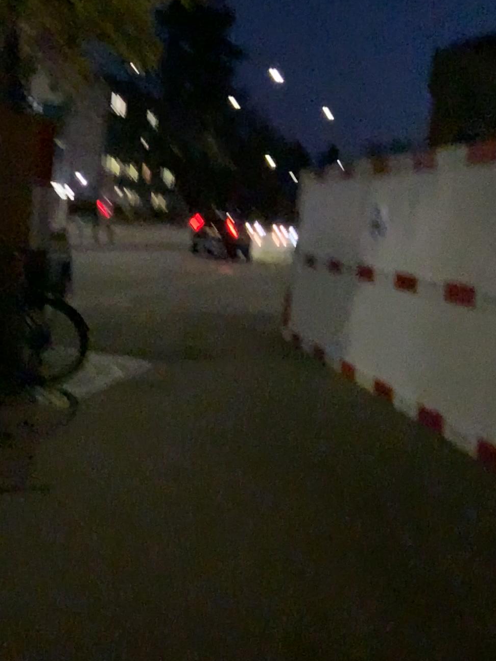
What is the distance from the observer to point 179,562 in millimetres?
3298

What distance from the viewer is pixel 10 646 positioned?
2.55 m

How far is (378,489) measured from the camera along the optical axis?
14.9 ft

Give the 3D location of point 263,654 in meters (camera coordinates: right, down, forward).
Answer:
(0.05, 1.06, 2.63)

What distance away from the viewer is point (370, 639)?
280cm

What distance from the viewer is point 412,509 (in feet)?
14.0

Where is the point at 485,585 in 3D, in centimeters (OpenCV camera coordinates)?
(100, 108, 336)

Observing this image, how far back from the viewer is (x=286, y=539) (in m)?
3.66

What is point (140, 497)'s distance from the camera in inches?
158

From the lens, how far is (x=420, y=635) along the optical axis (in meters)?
2.87

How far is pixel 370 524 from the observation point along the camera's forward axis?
156 inches
